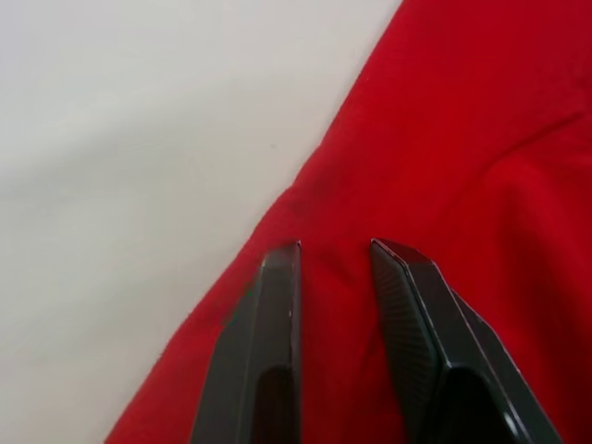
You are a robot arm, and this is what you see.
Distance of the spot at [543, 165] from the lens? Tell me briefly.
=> 10.2 cm, roughly.
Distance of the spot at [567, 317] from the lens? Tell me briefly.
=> 8.3 cm, roughly.
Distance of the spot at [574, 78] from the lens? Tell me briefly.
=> 10.9 cm, roughly.
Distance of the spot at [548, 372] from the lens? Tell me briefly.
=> 8.2 cm, roughly.
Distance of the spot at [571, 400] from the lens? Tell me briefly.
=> 7.9 cm, roughly.
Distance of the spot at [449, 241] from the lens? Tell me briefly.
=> 9.8 cm, roughly.
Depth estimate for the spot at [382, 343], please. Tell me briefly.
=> 8.9 cm or so.
